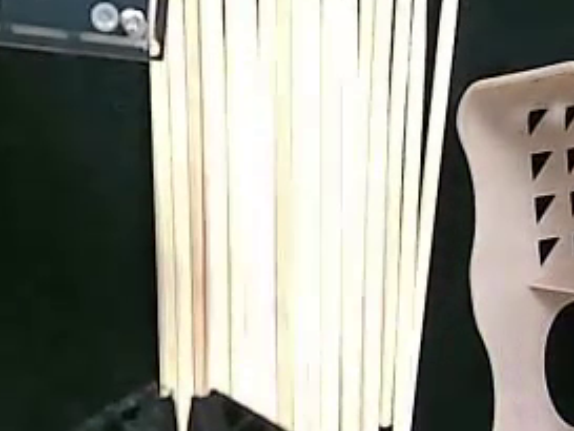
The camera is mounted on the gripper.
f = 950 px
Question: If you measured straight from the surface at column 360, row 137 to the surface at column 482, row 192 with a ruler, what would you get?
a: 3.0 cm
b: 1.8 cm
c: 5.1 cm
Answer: c

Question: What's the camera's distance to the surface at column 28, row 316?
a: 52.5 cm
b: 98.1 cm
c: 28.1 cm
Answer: c

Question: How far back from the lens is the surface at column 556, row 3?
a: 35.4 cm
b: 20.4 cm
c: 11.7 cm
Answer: a

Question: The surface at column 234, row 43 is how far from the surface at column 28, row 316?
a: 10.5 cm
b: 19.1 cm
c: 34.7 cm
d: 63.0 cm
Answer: a

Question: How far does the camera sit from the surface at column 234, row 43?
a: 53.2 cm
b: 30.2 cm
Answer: b

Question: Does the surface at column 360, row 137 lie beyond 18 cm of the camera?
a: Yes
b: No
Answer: a

